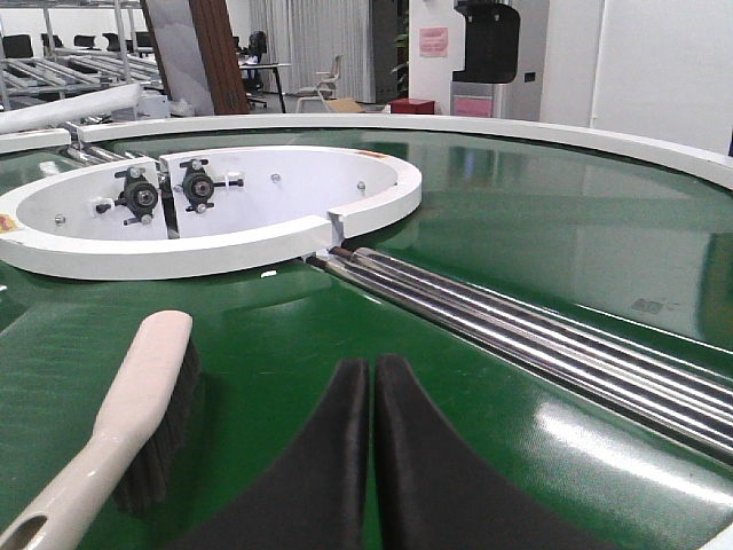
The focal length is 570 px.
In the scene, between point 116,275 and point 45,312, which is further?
point 116,275

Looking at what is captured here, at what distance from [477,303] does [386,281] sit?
10.6 cm

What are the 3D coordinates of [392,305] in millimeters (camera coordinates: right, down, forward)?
(26, 51, 563)

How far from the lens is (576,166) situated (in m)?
1.120

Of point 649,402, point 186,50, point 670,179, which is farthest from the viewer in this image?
point 186,50

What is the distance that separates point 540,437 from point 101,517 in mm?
270

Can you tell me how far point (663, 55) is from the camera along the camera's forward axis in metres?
3.126

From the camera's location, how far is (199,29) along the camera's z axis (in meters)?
1.937

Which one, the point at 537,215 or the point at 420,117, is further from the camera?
the point at 420,117

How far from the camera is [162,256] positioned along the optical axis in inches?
24.12

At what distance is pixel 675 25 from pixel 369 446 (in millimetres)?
3595

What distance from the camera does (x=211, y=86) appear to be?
203.2 centimetres

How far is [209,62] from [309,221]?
1.513m

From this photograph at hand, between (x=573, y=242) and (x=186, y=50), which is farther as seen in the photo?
(x=186, y=50)

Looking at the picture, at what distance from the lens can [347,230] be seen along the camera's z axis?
718 millimetres

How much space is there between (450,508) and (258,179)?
1132 mm

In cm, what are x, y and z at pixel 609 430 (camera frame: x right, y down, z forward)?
(16.1, 11.7, 37.9)

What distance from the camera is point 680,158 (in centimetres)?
105.5

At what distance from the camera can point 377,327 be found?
521 millimetres

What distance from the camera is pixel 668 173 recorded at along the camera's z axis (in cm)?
104.2

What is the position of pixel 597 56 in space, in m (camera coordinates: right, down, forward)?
(1.356, -1.162, 3.362)

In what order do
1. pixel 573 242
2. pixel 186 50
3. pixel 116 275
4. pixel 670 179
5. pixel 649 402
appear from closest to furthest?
pixel 649 402, pixel 116 275, pixel 573 242, pixel 670 179, pixel 186 50
